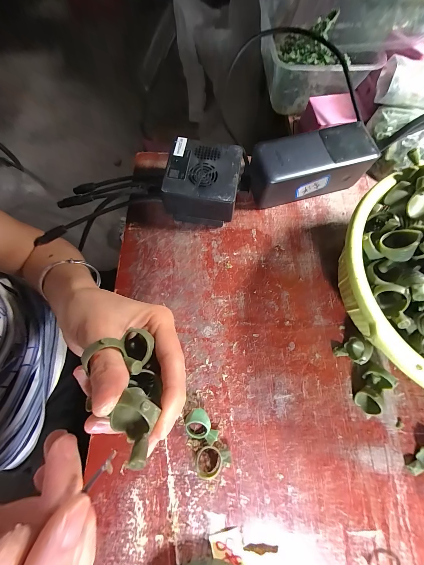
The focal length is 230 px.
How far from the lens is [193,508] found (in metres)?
0.195

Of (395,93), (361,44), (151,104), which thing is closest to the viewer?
(395,93)

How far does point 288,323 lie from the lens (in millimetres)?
239

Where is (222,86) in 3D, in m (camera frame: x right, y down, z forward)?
(0.033, -0.638, 0.734)

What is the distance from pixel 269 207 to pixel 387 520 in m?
0.317

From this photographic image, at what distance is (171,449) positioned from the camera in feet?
0.675

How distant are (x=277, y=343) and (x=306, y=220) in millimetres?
152

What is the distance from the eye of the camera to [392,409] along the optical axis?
21.7 centimetres

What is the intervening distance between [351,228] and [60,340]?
0.364 m

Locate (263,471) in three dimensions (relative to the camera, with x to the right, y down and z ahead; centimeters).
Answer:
(4.6, 16.9, 20.3)

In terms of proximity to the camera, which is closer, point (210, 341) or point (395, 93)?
point (210, 341)

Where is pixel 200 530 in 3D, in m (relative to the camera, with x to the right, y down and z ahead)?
(-0.010, 0.209, 0.190)

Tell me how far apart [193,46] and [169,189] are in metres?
0.869

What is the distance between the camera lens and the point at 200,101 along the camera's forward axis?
0.891 meters

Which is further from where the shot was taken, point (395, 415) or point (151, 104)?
point (151, 104)

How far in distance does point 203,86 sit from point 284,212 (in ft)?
2.802

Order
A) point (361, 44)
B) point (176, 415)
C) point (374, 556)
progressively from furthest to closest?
point (361, 44)
point (374, 556)
point (176, 415)

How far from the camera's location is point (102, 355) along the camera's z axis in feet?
0.414

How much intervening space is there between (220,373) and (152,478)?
10.6 centimetres

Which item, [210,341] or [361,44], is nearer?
[210,341]

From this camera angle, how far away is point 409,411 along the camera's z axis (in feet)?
0.713

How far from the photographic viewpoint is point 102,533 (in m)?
0.189

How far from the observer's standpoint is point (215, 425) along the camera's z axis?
0.211 meters
